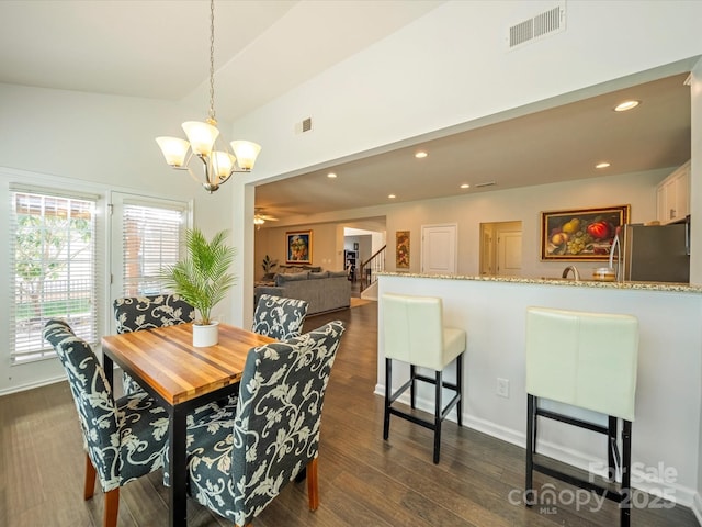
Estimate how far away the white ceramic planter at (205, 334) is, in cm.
176.8
